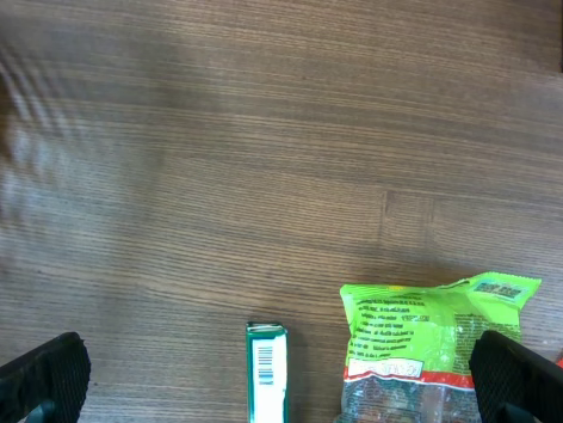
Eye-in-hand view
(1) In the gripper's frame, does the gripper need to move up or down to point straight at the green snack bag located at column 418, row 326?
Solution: Down.
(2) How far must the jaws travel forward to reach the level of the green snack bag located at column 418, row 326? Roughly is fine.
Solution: Approximately 12 cm.
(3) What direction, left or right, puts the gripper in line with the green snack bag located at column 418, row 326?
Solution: Right.
